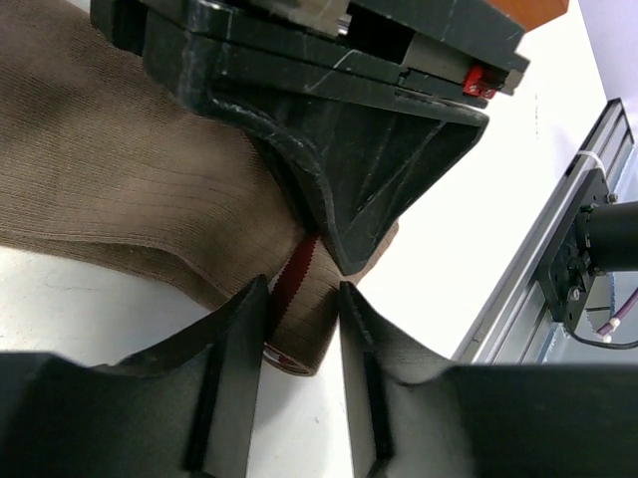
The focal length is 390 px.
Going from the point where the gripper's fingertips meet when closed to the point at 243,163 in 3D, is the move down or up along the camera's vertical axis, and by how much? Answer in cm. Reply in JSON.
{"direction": "up", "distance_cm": 4.9}

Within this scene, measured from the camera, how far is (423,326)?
0.224m

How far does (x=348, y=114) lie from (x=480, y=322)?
214 millimetres

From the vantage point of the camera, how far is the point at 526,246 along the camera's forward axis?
31.8cm

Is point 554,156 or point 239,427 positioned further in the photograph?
point 554,156

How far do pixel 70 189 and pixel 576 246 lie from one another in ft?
1.273

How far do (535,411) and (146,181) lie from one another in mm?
136

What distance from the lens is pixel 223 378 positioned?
0.083 meters

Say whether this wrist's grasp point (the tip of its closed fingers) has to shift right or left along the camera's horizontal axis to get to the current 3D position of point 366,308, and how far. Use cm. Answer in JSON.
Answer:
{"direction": "right", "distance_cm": 2.0}

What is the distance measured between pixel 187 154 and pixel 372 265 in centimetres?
10.3

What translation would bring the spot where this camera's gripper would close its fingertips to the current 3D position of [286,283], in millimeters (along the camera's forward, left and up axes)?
(1, 6, 2)

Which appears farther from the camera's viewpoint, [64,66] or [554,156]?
[554,156]

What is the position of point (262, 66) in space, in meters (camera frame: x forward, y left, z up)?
(0.064, 0.009, 0.029)

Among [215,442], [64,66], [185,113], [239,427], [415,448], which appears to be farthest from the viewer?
[185,113]

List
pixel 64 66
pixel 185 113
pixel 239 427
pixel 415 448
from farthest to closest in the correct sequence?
1. pixel 185 113
2. pixel 64 66
3. pixel 239 427
4. pixel 415 448

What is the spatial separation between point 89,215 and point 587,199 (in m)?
0.432

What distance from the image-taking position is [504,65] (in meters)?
0.101

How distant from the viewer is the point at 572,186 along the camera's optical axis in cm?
38.7

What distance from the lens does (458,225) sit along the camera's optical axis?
0.843ft

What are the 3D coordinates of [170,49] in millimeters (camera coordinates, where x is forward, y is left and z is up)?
(63, 24, 31)

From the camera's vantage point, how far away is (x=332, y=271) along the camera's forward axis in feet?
0.502

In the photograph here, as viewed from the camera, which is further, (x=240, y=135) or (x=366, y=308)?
(x=240, y=135)

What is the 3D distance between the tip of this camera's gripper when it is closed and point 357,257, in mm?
25

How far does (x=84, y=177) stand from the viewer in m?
0.125

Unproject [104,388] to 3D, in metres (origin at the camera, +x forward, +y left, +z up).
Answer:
(0.043, 0.024, -0.017)

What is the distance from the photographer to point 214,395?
3.01 inches

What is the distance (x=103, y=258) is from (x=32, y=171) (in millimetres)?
33
